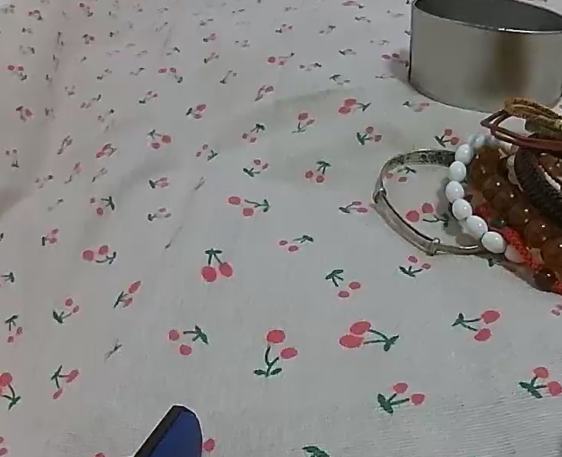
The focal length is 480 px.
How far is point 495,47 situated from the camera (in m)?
0.218

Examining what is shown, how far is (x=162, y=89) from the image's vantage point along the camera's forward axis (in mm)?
317

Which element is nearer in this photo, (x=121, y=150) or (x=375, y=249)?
(x=375, y=249)

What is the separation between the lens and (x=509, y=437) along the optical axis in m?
0.102

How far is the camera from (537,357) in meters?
0.121

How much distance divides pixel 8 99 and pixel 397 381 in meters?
0.313

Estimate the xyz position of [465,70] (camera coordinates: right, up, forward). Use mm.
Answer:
(96, 88, 235)

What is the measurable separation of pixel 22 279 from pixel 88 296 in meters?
0.045

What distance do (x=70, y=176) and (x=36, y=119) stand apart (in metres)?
0.079

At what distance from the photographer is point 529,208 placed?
0.538 feet

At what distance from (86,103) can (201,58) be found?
0.309ft

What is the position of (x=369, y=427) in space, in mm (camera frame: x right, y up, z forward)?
(22, -52, 114)

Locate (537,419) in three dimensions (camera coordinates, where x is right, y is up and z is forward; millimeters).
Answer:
(66, -50, 104)

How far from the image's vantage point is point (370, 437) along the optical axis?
11.2 cm

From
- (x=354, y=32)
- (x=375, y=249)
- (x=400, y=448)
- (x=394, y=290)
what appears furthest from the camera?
(x=354, y=32)

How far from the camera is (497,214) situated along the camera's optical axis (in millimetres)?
176

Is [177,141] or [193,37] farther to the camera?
[193,37]

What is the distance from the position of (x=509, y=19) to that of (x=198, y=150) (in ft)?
0.735

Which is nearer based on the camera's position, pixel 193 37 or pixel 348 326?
pixel 348 326

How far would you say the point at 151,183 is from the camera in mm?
250

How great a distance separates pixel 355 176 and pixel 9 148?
0.225 metres

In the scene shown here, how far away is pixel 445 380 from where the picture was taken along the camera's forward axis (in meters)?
0.121

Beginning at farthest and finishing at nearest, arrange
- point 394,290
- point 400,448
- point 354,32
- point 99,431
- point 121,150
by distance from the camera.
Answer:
1. point 354,32
2. point 121,150
3. point 394,290
4. point 99,431
5. point 400,448
